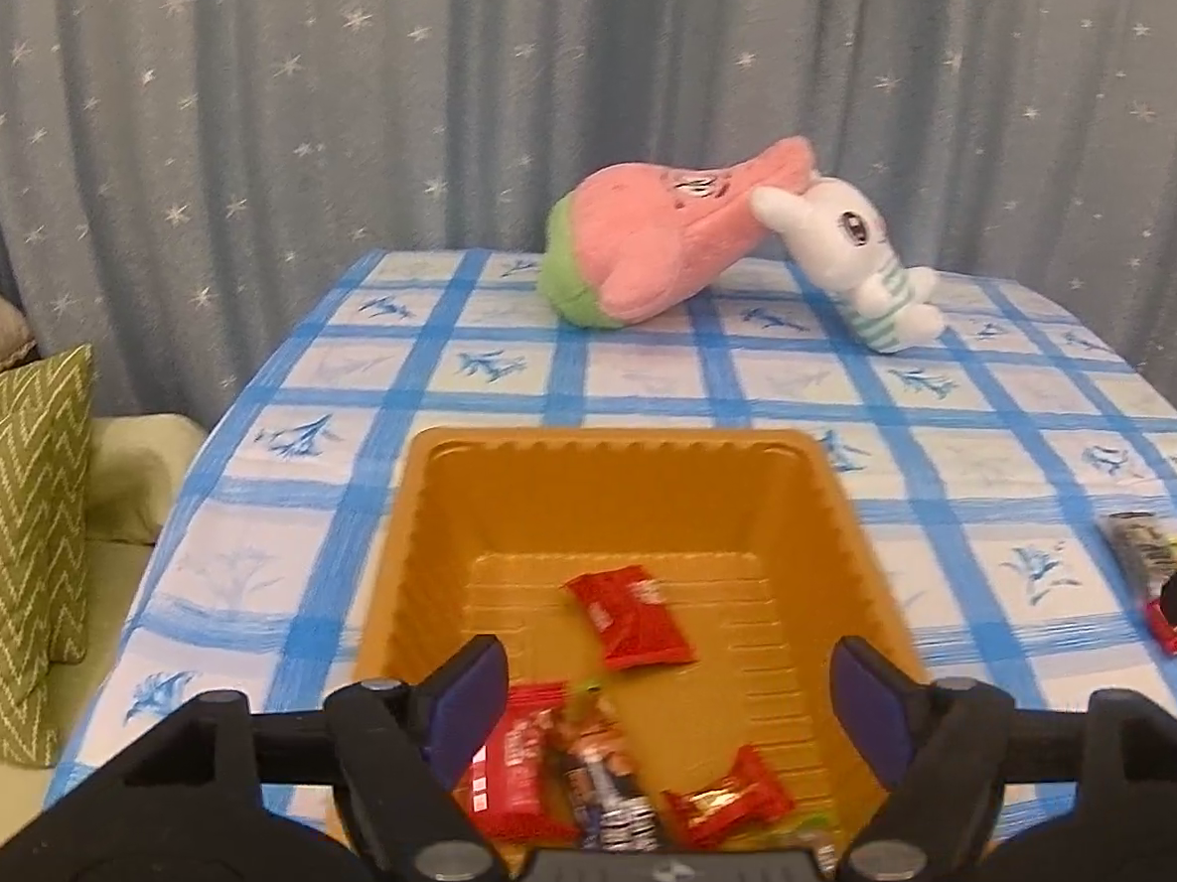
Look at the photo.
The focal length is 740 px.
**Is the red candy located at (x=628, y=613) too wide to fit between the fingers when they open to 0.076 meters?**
no

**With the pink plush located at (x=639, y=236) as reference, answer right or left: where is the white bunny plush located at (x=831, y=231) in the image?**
right

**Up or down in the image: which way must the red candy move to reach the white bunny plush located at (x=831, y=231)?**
up

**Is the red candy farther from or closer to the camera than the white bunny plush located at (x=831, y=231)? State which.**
closer

